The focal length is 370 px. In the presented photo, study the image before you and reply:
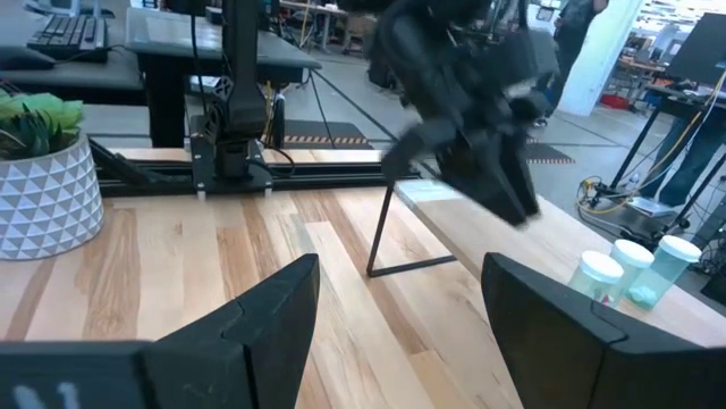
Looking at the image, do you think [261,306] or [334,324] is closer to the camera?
[261,306]

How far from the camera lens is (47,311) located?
1.207 ft

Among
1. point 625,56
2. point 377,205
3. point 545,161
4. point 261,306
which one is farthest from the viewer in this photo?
point 625,56

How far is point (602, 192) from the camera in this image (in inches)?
116.43

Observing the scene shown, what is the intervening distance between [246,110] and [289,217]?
178 mm

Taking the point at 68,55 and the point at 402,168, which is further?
the point at 68,55

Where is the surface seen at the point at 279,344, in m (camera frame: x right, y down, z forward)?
(-0.017, 0.027, 0.072)

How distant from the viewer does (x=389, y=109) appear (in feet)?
13.557

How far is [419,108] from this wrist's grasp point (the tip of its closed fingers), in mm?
230

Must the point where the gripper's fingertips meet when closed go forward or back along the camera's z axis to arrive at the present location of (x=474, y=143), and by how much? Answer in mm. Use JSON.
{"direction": "forward", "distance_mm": 163}

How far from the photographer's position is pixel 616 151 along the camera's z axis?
4.282 m

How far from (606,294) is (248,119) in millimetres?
503

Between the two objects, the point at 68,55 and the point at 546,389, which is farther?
the point at 68,55

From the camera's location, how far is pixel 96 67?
2.737 feet

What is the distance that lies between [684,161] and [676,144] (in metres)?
0.137

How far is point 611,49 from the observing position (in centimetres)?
491.1

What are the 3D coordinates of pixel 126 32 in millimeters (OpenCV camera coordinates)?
(-559, -401, 836)

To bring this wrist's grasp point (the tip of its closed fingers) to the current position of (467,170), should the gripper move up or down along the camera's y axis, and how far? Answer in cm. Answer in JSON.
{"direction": "up", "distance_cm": 4.6}

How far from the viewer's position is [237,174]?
61.8cm

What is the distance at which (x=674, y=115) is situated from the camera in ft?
8.504

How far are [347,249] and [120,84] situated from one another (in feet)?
2.179

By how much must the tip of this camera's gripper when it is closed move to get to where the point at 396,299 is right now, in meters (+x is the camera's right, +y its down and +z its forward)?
(0.027, 0.104, 0.372)

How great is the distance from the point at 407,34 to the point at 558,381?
292mm

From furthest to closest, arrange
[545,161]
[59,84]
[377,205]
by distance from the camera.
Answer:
1. [545,161]
2. [59,84]
3. [377,205]

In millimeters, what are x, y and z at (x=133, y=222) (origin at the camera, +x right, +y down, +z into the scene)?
(-332, 23, 512)

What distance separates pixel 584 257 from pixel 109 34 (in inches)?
51.31

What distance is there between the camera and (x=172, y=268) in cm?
45.2
